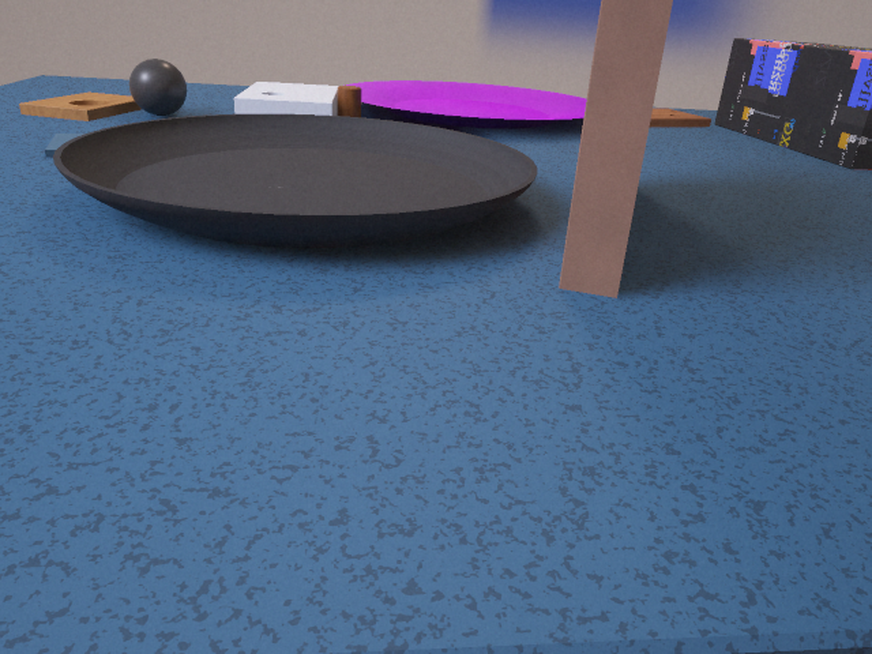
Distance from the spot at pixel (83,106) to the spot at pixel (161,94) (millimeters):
57 mm
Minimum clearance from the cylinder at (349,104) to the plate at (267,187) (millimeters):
104 mm
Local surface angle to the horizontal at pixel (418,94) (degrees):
11 deg
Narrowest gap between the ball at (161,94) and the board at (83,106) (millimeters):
10 mm
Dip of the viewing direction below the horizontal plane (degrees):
25 deg
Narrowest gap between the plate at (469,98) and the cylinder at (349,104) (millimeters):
9 mm
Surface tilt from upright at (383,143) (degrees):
56 deg
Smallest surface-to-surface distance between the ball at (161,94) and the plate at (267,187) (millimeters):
128 mm
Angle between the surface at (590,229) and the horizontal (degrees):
90 deg
